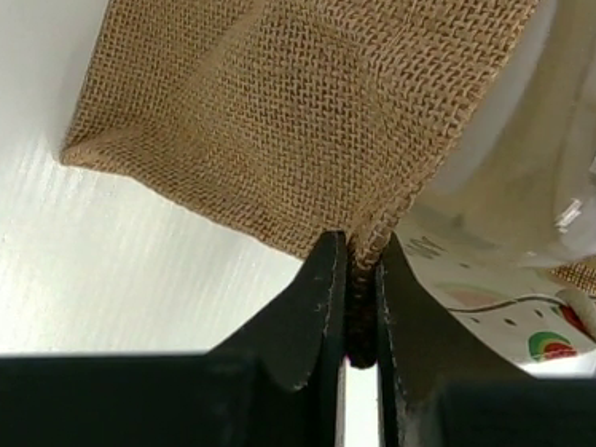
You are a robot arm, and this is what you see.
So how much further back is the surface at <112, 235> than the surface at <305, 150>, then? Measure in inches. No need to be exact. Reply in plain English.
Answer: From the camera, the surface at <112, 235> is more distant than the surface at <305, 150> by 3 inches.
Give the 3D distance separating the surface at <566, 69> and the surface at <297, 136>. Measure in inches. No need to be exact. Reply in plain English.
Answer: Measured point to point, the surface at <566, 69> and the surface at <297, 136> are 3 inches apart.
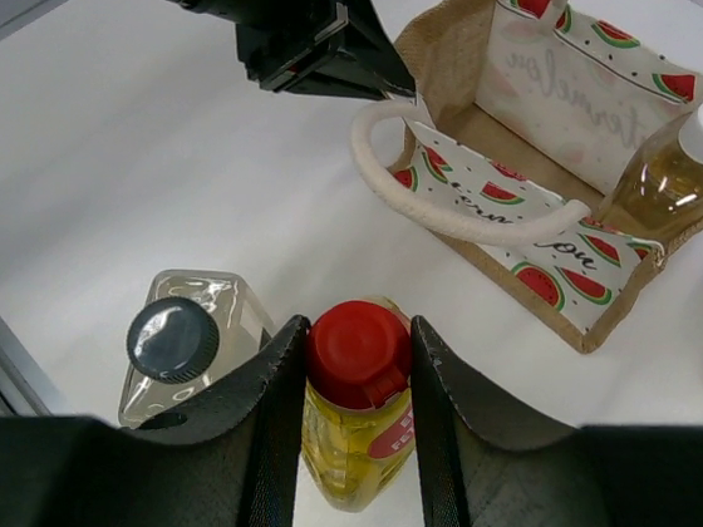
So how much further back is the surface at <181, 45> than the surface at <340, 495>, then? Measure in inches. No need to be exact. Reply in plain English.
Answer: From the camera, the surface at <181, 45> is more distant than the surface at <340, 495> by 14 inches.
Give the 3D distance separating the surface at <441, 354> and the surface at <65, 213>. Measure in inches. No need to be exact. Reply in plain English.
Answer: Measured point to point, the surface at <441, 354> and the surface at <65, 213> are 17 inches apart.
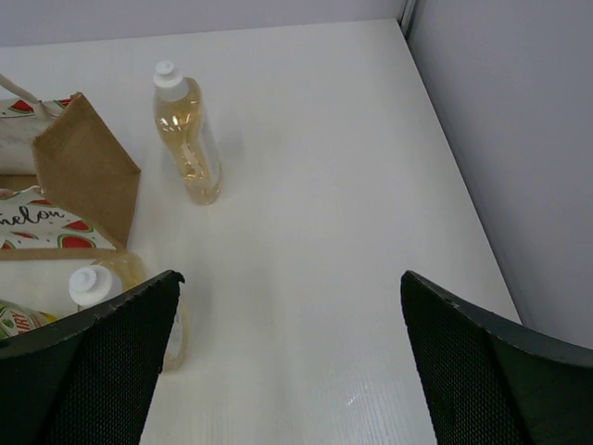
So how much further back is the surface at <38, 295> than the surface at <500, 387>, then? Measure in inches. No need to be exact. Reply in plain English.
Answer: From the camera, the surface at <38, 295> is more distant than the surface at <500, 387> by 14 inches.
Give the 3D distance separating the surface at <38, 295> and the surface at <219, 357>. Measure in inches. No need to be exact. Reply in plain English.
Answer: Measured point to point, the surface at <38, 295> and the surface at <219, 357> are 9 inches apart.
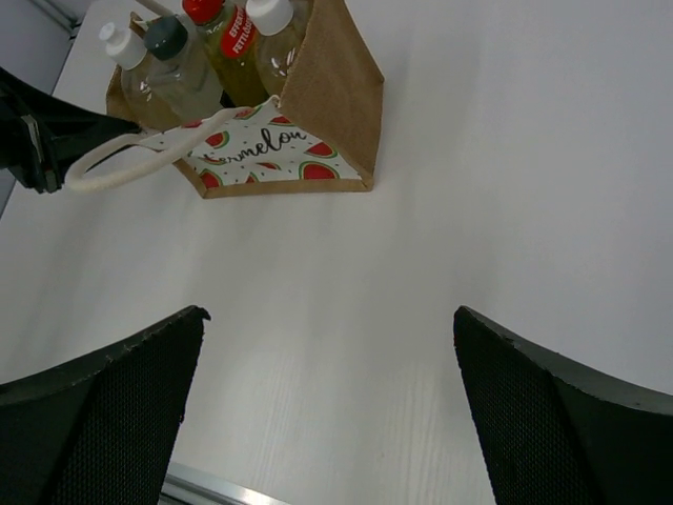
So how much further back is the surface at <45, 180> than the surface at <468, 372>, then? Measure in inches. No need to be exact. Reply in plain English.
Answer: From the camera, the surface at <45, 180> is more distant than the surface at <468, 372> by 9 inches.
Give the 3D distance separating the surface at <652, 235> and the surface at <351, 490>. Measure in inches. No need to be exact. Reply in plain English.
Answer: Measured point to point, the surface at <652, 235> and the surface at <351, 490> are 12 inches apart.
